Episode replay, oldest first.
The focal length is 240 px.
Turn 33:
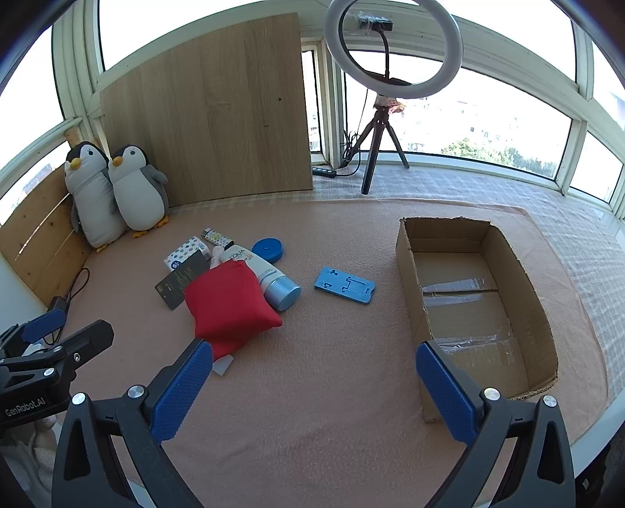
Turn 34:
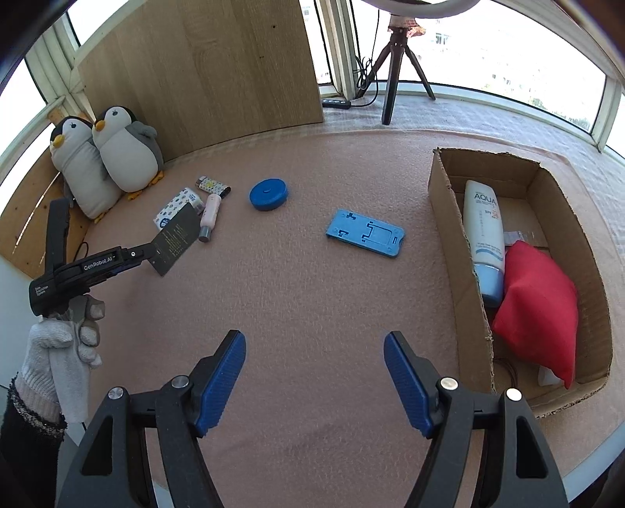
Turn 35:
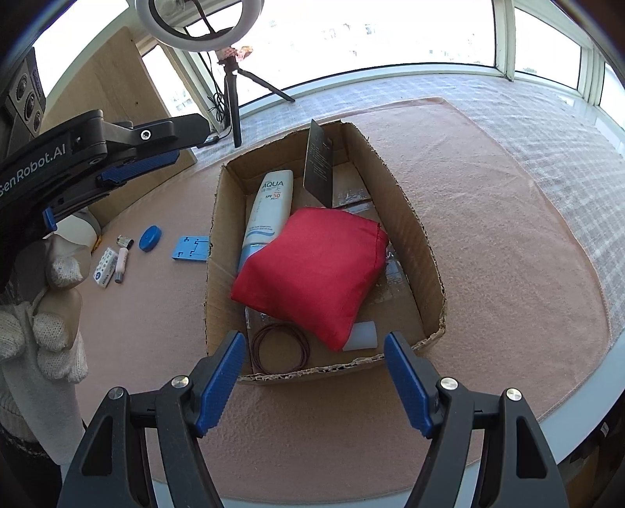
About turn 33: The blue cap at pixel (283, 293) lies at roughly 294 millimetres from the camera.
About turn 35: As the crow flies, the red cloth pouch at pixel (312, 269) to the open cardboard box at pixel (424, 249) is 81 millimetres.
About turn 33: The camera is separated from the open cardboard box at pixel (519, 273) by 239 millimetres.
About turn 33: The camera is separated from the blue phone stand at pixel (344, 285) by 319 millimetres.
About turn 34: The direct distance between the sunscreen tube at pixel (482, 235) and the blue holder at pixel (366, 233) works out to 119 millimetres.
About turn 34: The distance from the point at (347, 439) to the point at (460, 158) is 294 millimetres.
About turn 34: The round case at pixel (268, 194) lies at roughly 285 millimetres from the camera.
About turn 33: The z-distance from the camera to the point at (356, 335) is 276 millimetres.
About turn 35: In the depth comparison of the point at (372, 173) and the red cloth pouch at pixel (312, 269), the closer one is the red cloth pouch at pixel (312, 269).
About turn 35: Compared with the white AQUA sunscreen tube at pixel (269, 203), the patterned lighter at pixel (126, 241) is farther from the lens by 125 millimetres.
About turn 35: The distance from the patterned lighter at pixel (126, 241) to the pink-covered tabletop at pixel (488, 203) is 601 millimetres.
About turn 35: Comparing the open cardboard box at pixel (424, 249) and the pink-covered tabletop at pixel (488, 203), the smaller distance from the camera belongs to the open cardboard box.
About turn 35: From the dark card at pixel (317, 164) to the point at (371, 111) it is 237 millimetres.
